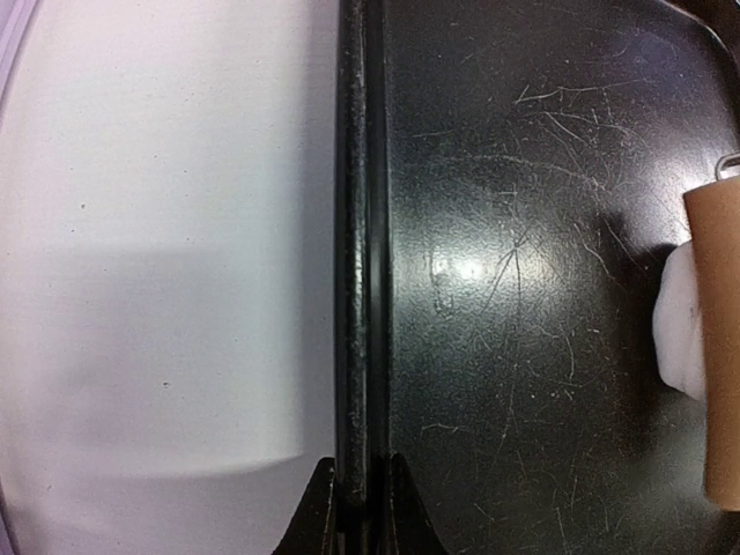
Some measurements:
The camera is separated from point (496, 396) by 10.3 cm.
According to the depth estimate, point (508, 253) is 10.6 cm from the camera.
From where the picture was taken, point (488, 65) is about 11.2 cm away.
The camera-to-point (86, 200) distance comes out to 9.4 cm.
